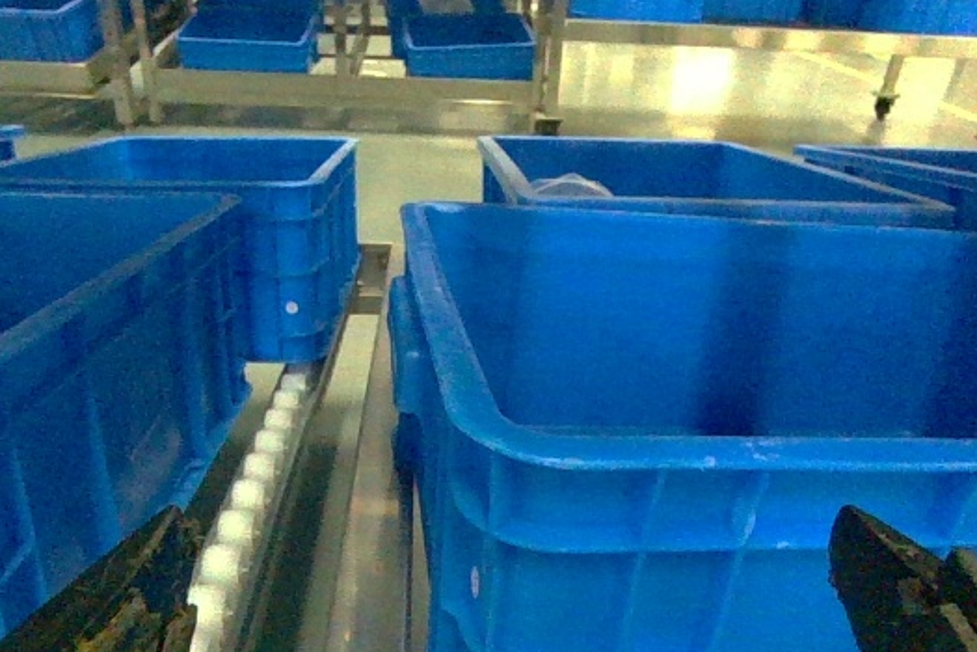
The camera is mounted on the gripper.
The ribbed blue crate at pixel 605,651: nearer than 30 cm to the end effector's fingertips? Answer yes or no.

yes

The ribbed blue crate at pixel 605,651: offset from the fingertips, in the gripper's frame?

3.7 cm to the right / 11.4 cm down / 7.3 cm forward

